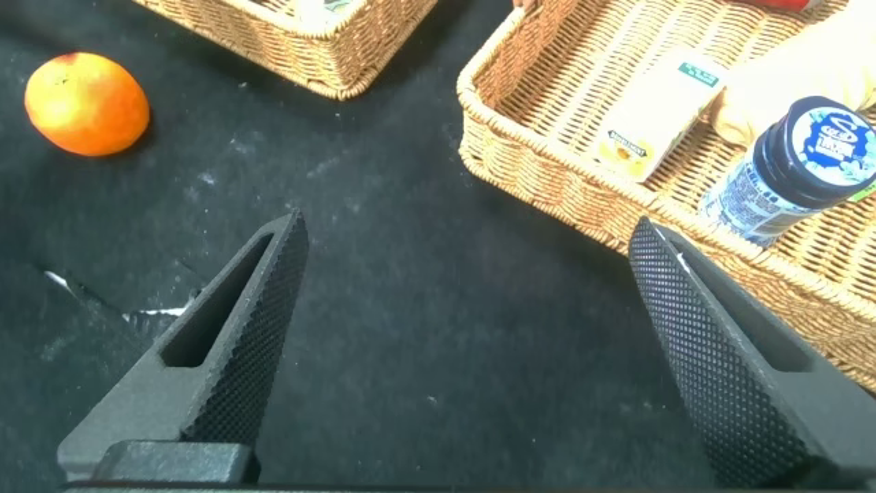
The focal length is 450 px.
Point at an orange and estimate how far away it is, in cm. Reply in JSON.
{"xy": [86, 104], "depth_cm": 31.4}
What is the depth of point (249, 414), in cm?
9.2
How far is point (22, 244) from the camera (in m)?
0.325
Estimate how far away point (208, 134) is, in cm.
35.3
